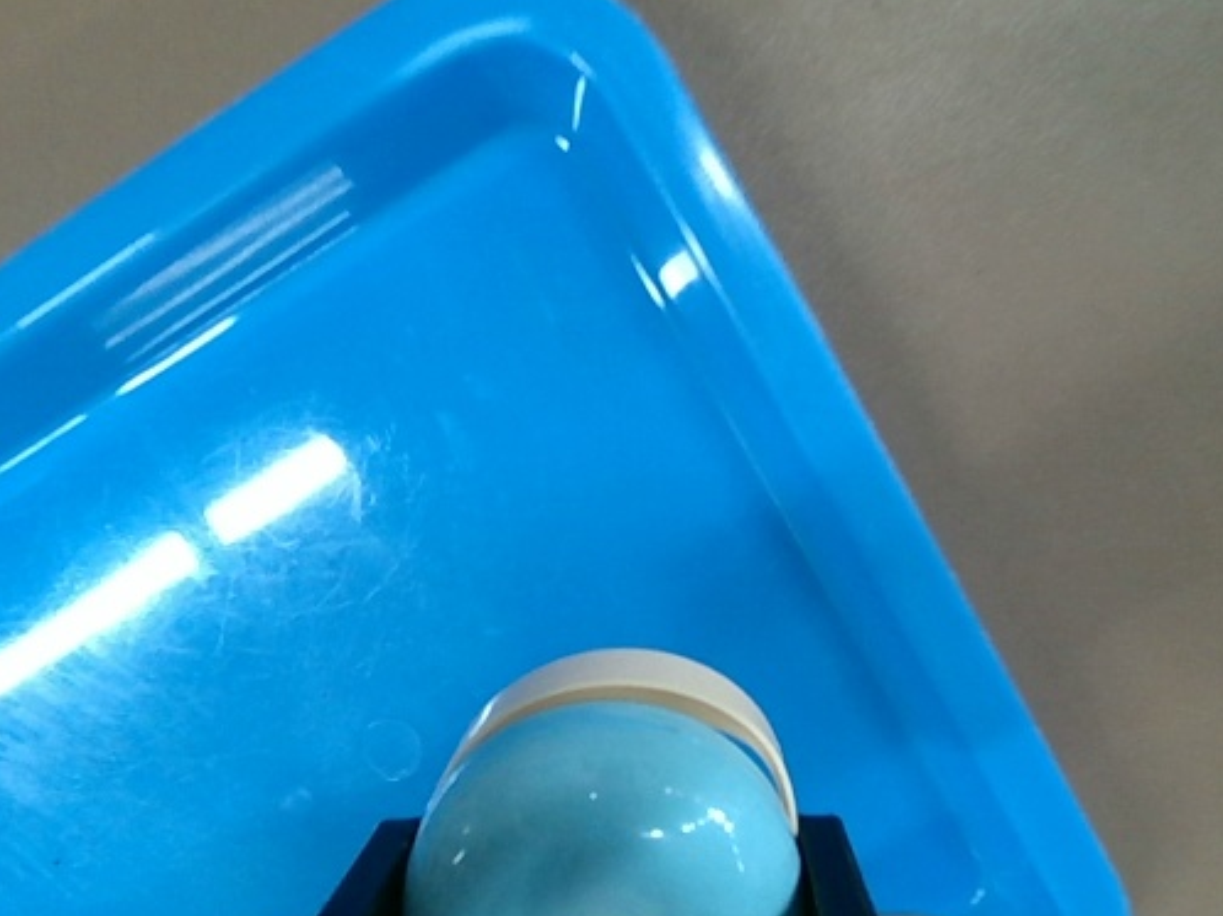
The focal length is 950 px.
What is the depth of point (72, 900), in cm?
24.7
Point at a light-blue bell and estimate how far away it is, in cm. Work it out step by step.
Pixel: (600, 900)
Edge pixels: (408, 873), (799, 873)
Apparent size = 799 - 408 = 391 px
True size ~ 5.3 cm
Depth = focal length * true size / apparent size = 950 * 5.3 / 391 = 12.9 cm
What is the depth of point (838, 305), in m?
0.213
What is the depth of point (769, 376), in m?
0.186
